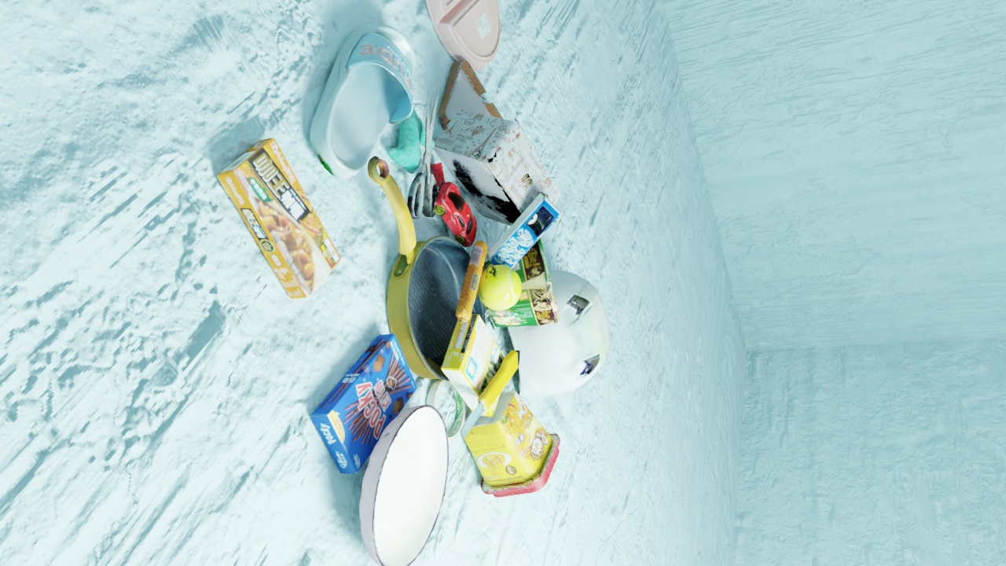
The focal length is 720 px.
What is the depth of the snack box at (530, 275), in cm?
110.8
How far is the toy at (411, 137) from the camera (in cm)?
98.0
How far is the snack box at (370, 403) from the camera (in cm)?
84.3
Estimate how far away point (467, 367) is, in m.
0.972
